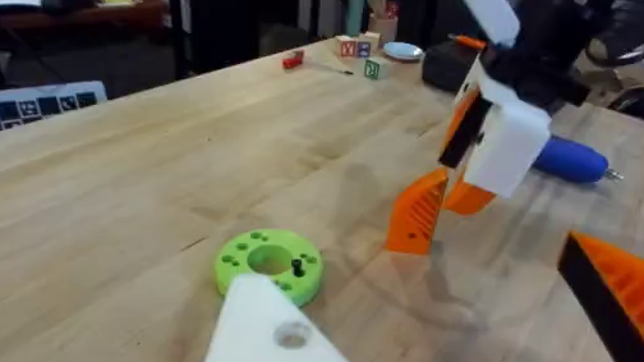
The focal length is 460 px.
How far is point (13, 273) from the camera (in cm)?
36.9
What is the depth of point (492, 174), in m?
0.308
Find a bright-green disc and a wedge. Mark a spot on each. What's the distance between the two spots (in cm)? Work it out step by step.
Bright-green disc: pixel (268, 265), depth ~ 40.4 cm
Wedge: pixel (419, 211), depth ~ 41.9 cm
Gap across the image ~ 14.1 cm
Depth gap = 41.9 - 40.4 = 1.5 cm
Distance = sqrt(gap across the image**2 + depth gap**2) = sqrt(14.1**2 + 1.5**2) = 14.2 cm
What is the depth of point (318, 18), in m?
2.729
